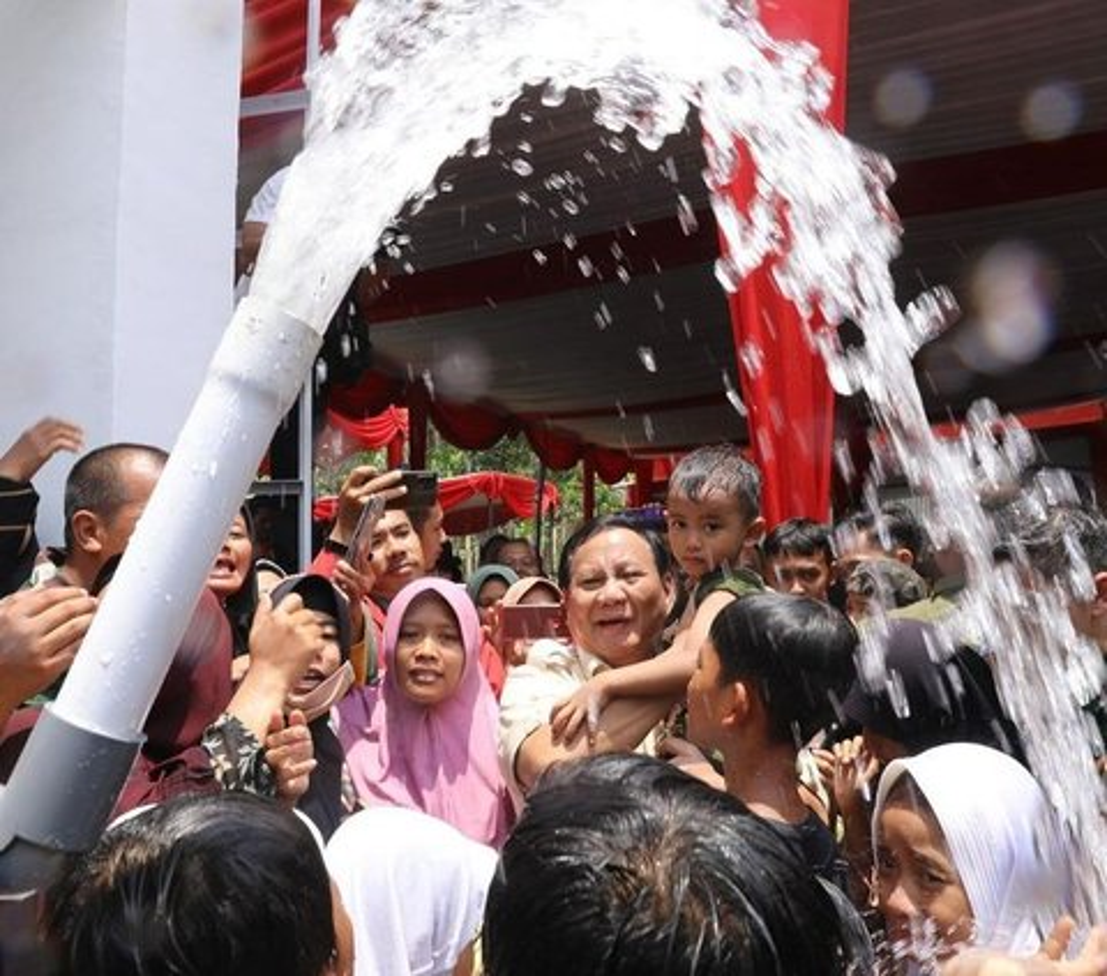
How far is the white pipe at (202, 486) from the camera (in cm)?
107.2
